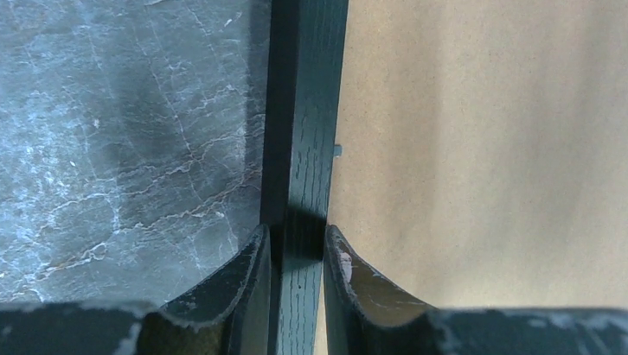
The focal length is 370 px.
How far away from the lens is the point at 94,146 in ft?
0.406

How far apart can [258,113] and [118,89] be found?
0.050 m

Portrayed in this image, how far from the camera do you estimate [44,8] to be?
110 millimetres

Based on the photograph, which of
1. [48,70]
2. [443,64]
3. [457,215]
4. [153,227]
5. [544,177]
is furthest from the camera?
[544,177]

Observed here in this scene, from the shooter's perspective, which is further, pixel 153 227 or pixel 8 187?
pixel 153 227

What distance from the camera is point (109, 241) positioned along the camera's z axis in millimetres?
133

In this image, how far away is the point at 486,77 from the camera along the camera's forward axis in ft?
0.618

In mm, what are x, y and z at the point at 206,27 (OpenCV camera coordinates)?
(-38, -53, 131)

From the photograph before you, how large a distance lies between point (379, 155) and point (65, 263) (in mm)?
132

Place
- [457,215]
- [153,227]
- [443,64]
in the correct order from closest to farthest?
1. [153,227]
2. [443,64]
3. [457,215]

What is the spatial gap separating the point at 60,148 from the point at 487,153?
19.3 centimetres

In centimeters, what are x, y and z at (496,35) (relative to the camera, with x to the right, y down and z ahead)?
(8.9, -6.9, 18.7)

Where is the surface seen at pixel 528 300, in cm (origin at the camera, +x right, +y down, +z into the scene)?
(16.2, 9.3, 28.2)

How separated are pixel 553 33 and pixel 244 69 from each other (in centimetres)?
17.3

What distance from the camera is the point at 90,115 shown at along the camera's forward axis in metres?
0.121

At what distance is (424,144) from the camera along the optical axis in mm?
179

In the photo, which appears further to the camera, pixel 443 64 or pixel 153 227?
pixel 443 64

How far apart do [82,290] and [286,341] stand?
7.9 centimetres

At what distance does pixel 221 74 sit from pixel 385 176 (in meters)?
0.086

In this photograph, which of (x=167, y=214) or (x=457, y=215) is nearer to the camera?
(x=167, y=214)

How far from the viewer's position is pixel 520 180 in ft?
0.735

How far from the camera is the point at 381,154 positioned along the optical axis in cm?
17.2

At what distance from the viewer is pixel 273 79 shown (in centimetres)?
13.9
